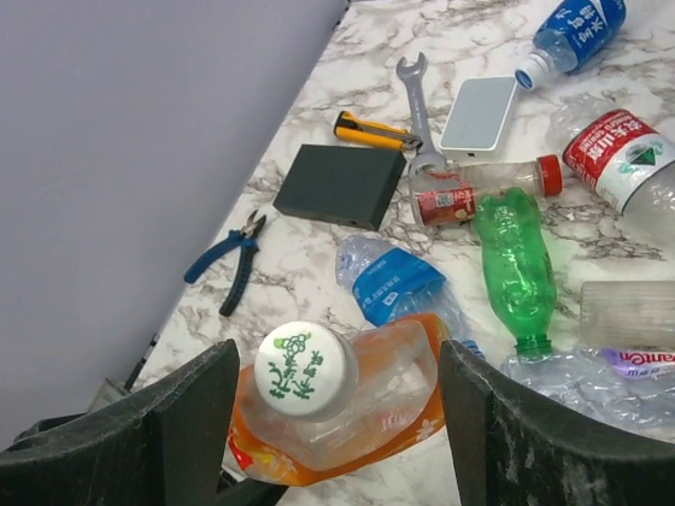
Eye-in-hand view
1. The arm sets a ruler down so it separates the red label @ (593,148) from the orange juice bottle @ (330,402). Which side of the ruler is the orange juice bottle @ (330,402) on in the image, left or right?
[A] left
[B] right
A
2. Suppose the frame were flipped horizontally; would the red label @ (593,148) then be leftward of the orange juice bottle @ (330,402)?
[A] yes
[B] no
A
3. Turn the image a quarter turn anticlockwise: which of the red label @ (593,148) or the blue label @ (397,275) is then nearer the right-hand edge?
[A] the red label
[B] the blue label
B
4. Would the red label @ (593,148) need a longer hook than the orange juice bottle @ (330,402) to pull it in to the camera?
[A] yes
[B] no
A
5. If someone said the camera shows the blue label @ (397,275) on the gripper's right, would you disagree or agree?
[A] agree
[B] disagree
A
